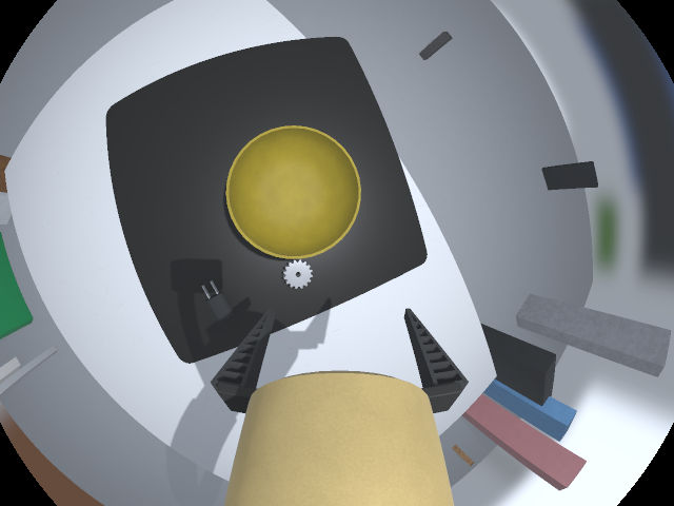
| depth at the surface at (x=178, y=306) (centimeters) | 25 |
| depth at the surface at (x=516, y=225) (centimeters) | 159 |
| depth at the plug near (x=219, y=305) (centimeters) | 25 |
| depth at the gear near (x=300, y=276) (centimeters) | 28 |
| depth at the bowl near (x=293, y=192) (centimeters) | 28 |
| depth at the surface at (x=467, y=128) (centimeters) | 135 |
